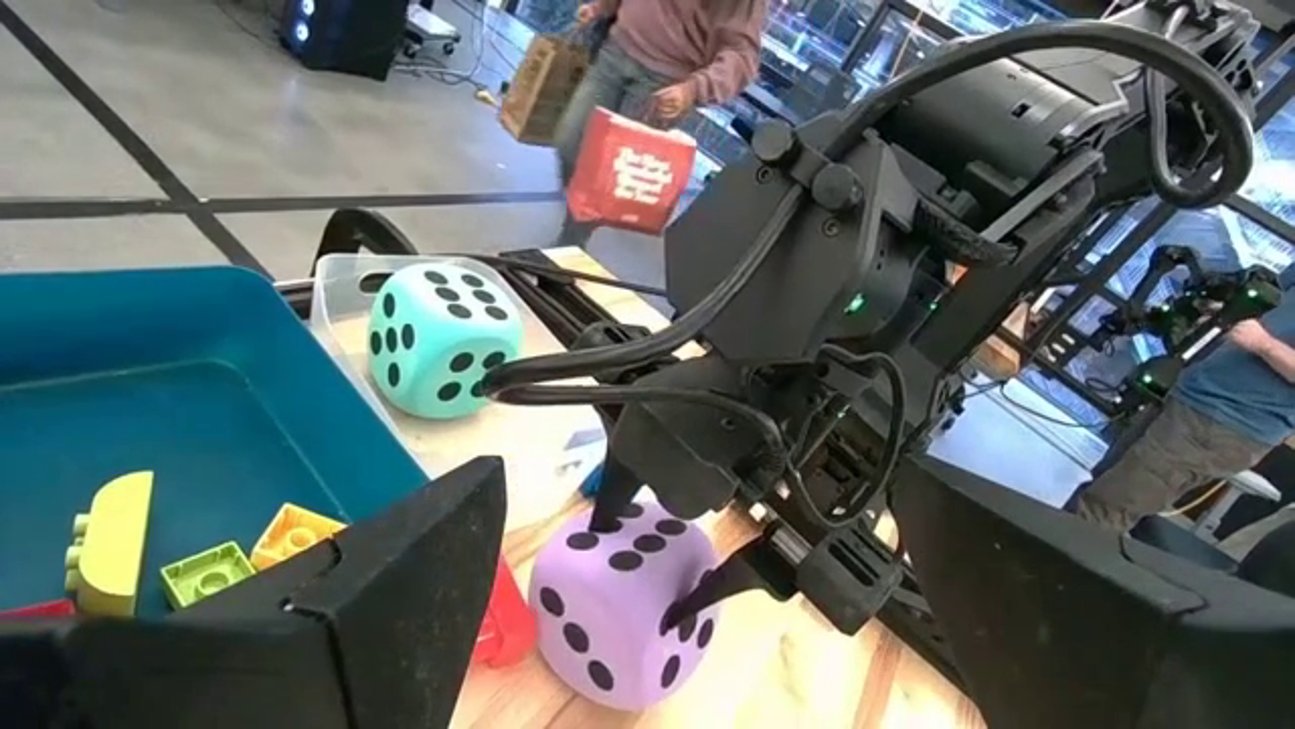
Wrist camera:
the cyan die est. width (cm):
10.2
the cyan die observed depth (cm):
41.7
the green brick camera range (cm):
29.7
